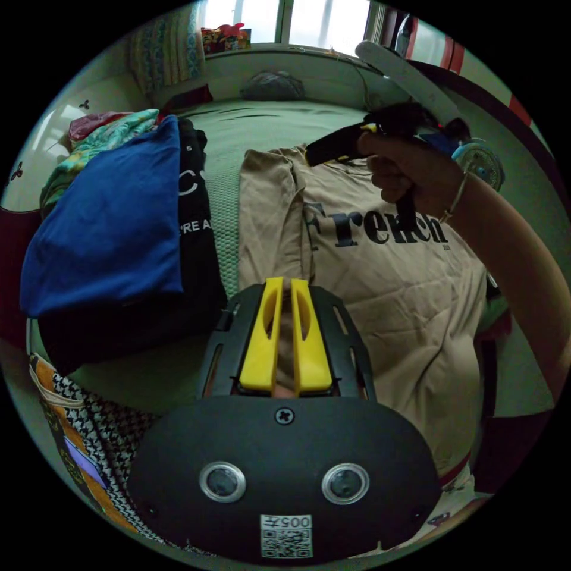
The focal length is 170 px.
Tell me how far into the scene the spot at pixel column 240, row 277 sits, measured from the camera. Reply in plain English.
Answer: From the viewpoint of this photo, the spot at pixel column 240, row 277 is 0.232 m away.
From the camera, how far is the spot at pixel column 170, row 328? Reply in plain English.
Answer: The camera sees the spot at pixel column 170, row 328 at a depth of 0.169 m.
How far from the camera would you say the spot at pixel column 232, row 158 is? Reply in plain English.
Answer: By my estimate, the spot at pixel column 232, row 158 is 0.330 m from the camera.
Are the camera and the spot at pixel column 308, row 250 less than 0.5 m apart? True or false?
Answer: True
